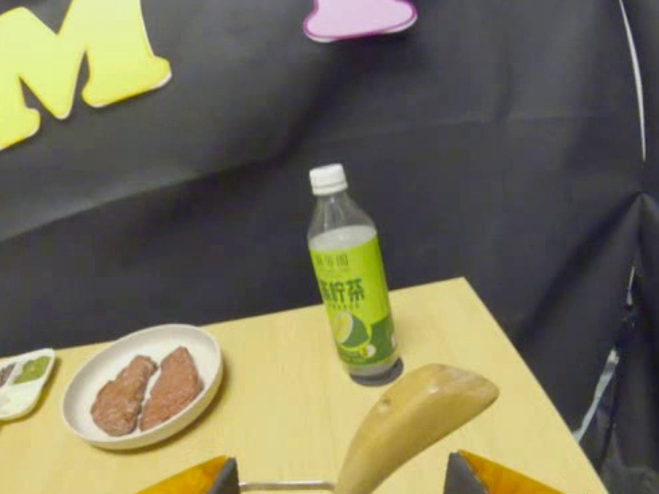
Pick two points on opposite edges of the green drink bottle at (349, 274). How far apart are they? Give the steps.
Actual span ≈ 5.8 cm
Edges: (317, 280), (384, 268)
Span in the image = √((384 − 317)² + (280 − 268)²) = 68 px
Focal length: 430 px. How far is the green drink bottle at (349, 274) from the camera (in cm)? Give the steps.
Depth = focal length × actual span / span in the image = 430 × 5.8 / 68 = 36.7 cm
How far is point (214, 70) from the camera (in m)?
0.52
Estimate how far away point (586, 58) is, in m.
0.50
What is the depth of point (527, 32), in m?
0.49
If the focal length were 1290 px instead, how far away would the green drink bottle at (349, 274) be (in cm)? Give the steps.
Depth = focal length × actual span / span in the image = 1290 × 5.8 / 68 = 110.0 cm
